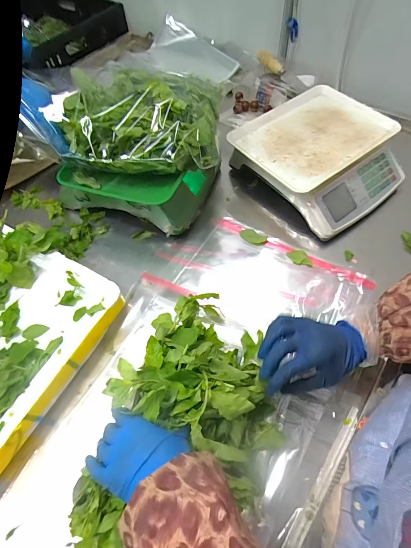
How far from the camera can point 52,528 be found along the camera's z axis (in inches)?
15.09

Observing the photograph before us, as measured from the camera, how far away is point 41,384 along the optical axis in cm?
42.6

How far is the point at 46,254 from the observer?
534mm

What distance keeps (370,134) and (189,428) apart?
62.1 centimetres

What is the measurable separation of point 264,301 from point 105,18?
120.3 centimetres

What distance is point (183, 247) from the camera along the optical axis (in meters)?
0.611

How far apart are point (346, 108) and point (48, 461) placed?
0.815 meters

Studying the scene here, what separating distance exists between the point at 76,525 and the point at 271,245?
49.0cm

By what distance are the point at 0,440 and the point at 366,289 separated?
1.875 ft

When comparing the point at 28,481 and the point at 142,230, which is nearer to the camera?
the point at 28,481

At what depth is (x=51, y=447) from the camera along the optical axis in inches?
16.98

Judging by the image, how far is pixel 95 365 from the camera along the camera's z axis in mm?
490

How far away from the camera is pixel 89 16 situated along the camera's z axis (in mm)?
1134

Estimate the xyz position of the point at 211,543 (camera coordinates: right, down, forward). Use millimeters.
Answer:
(4, 197, 232)

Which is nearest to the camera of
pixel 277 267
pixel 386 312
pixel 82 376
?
pixel 386 312

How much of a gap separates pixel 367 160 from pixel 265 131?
20.3 cm

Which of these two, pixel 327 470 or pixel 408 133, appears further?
pixel 408 133

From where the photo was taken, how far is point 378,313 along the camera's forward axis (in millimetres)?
390

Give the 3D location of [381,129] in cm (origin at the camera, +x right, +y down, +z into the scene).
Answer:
(34.7, -28.6, 62.6)

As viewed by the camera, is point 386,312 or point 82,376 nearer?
point 386,312

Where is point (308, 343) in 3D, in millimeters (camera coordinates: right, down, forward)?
(122, 83, 376)

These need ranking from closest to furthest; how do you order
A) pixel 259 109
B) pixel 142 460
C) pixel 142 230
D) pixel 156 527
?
pixel 156 527, pixel 142 460, pixel 142 230, pixel 259 109

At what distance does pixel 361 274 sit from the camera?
544 mm
